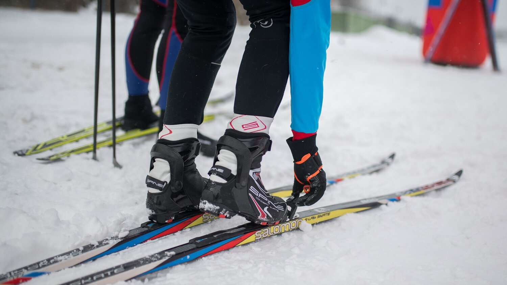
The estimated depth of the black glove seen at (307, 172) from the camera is 120 centimeters.
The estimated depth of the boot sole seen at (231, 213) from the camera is 109 centimeters.
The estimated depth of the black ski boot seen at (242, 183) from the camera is 108 centimeters.
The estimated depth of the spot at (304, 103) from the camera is 111 centimeters.
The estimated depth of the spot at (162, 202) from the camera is 114 centimeters.
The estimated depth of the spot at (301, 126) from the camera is 114 centimeters.
